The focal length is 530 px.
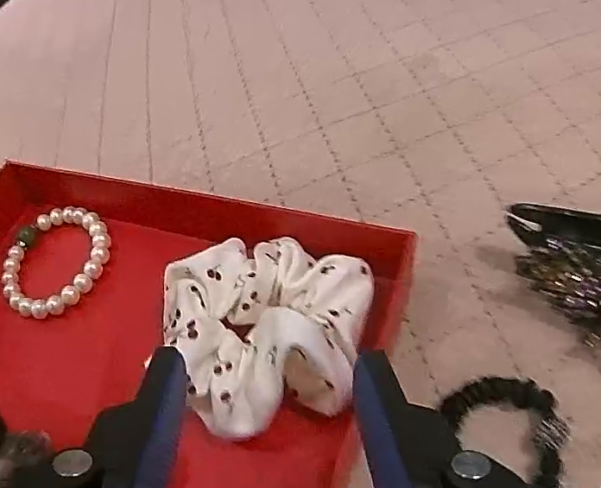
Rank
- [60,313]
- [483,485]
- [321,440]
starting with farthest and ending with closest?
[60,313], [321,440], [483,485]

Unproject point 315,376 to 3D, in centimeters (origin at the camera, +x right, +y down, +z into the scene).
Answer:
(0.5, 4.4, 17.3)

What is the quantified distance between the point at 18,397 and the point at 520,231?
9.44 inches

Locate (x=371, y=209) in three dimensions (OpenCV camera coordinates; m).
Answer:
(0.035, -0.017, 0.256)

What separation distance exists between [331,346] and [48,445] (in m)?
0.124

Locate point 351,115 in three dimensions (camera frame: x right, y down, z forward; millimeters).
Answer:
(30, -74, 299)

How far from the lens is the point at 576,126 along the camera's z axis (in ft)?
0.867

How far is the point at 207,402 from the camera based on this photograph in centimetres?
18.2

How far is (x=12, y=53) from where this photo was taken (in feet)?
1.500

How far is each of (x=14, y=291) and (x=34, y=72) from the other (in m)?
0.264

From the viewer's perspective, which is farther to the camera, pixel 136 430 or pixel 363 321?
pixel 363 321

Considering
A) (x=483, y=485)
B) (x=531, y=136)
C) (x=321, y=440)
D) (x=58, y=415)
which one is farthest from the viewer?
(x=531, y=136)

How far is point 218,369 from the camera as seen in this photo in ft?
0.589

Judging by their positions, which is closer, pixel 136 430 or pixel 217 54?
pixel 136 430

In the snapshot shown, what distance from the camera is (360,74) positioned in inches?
12.58

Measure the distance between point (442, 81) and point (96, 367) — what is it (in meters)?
0.250

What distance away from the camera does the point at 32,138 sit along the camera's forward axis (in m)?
0.352

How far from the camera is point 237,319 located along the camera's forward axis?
0.200 metres

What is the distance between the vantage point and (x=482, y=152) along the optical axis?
0.871 feet

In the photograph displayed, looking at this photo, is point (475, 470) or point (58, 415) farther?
point (58, 415)

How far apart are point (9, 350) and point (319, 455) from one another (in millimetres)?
162

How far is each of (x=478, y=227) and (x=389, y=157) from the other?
2.51 inches

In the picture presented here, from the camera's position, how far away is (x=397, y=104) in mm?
298
